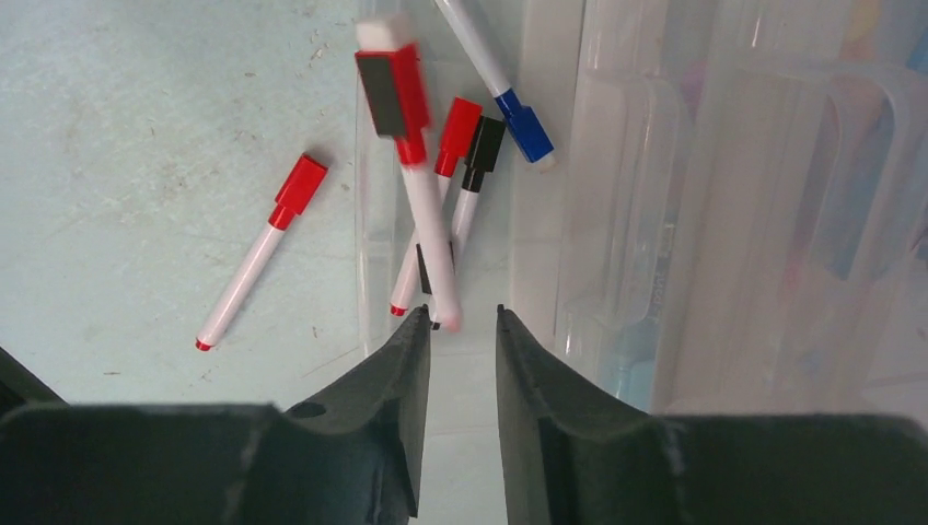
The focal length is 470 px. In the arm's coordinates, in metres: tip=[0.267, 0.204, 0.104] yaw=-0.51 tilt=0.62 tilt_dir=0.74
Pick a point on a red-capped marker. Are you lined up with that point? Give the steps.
Red-capped marker: pixel (301, 185)
Where the gripper would land if lowered vertically: (431, 257)
Gap right in the image ~ -0.054 m
Gap up in the image ~ 0.032 m
Image right, in the arm's axes = (cos(yaw), sin(yaw)) = (cos(-0.51), sin(-0.51)) = (0.873, -0.488)
Image up, in the arm's axes = (-sin(yaw), cos(yaw)) = (0.488, 0.873)
Move = gap right * image right + gap up * image up = -0.054 * (0.873, -0.488) + 0.032 * (0.488, 0.873) = (-0.032, 0.054) m
Goal = tip + move = (0.267, 0.204) + (-0.032, 0.054) = (0.235, 0.258) m
Distance to move = sqrt((-0.032)**2 + 0.054**2) = 0.063 m
Lined up (within 0.02 m)? 0.063 >= 0.02, so no
